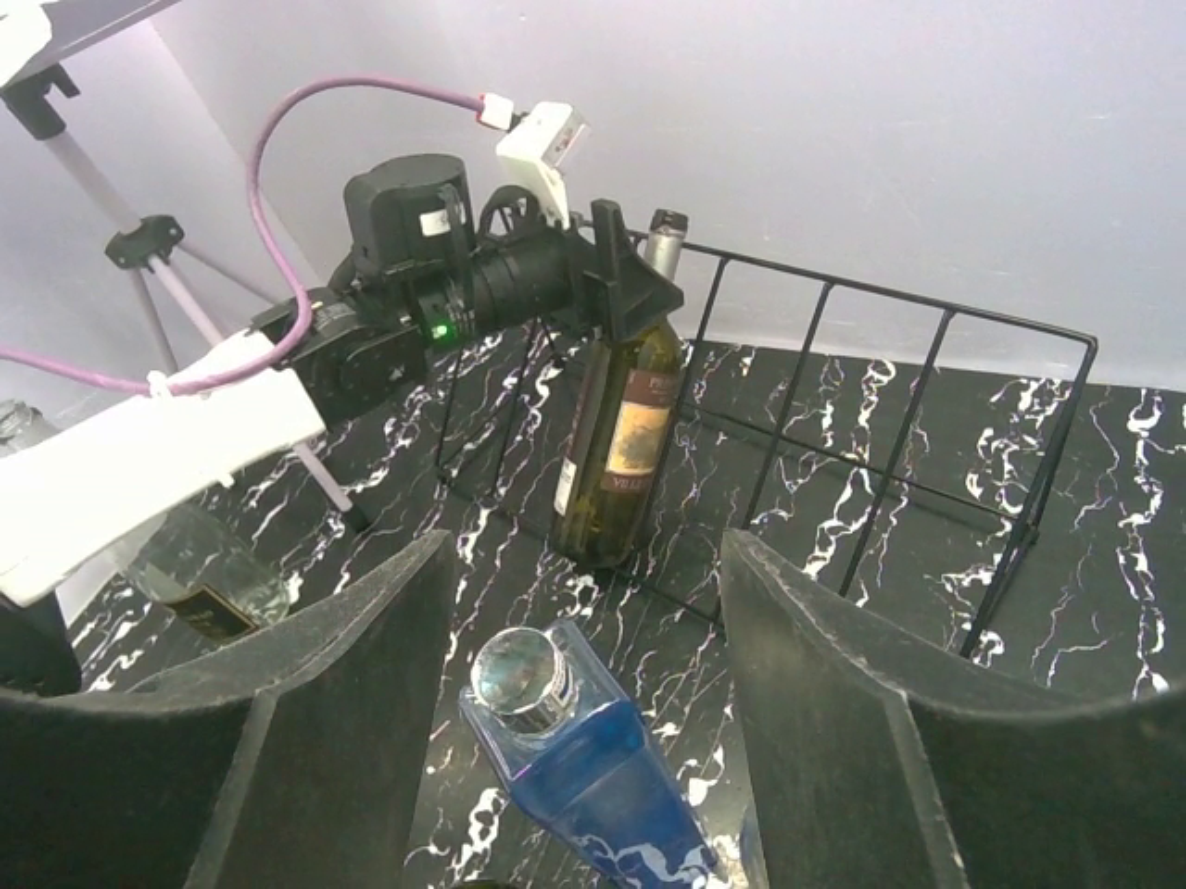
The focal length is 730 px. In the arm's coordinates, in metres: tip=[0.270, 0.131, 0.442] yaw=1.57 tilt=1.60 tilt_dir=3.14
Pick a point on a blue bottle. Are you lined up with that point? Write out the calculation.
Blue bottle: at (575, 754)
Going straight down, the gripper lands: below the picture
Offset right in the picture ≈ -0.047 m
Offset up in the picture ≈ 0.016 m
Picture right, in the arm's axes = (cos(yaw), sin(yaw)) = (cos(1.57), sin(1.57)) = (0.001, 1.000)
Picture up, in the arm's axes = (-sin(yaw), cos(yaw)) = (-1.000, 0.001)
Move = offset right * picture right + offset up * picture up = -0.047 * (0.001, 1.000) + 0.016 * (-1.000, 0.001) = (-0.016, -0.047) m
New position = tip + move = (0.270, 0.131) + (-0.016, -0.047) = (0.254, 0.084) m
Length of the move = sqrt((-0.016)^2 + (-0.047)^2) = 0.050 m
Lined up (within 0.02 m)? 0.050 >= 0.02, so no
